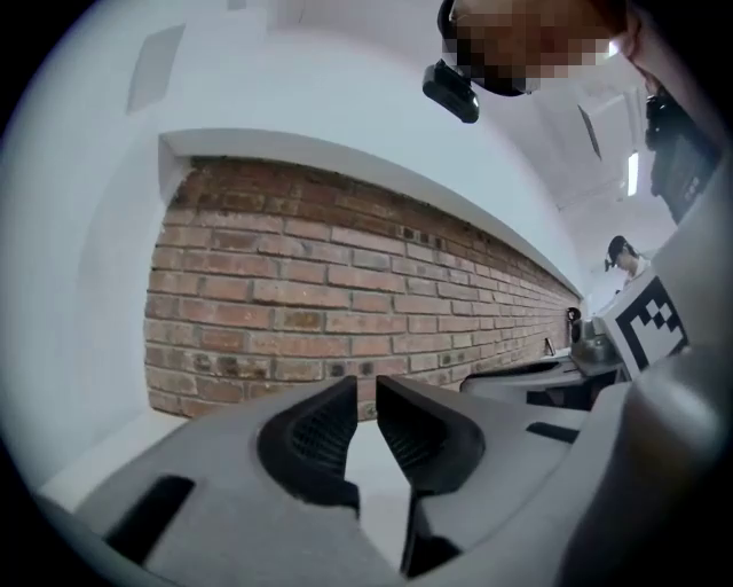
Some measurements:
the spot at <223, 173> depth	13.9 in.
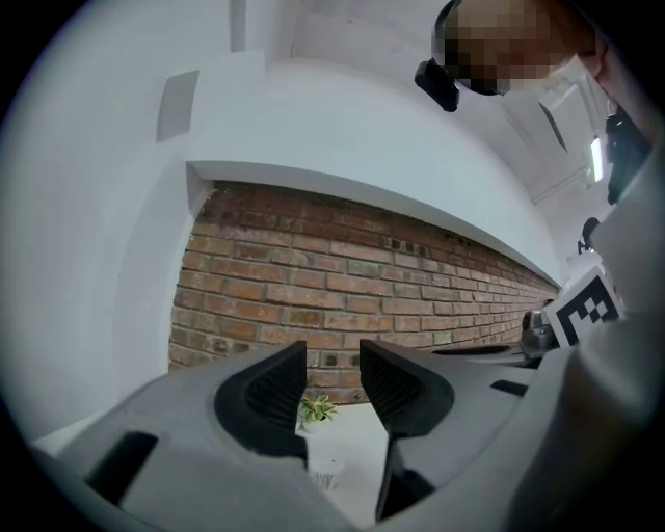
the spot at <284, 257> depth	18.5 in.
